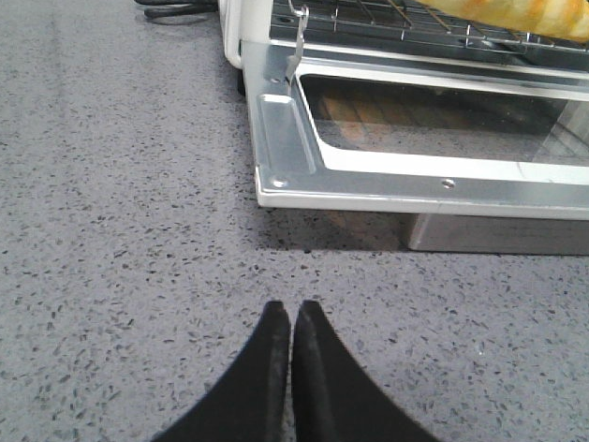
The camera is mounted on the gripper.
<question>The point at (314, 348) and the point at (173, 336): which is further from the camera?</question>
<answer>The point at (173, 336)</answer>
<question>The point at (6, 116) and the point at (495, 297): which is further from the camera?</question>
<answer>The point at (6, 116)</answer>
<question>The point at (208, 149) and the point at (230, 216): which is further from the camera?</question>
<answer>The point at (208, 149)</answer>
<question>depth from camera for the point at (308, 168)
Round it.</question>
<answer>~19 cm</answer>
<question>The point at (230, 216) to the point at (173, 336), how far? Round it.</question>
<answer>~7 cm</answer>
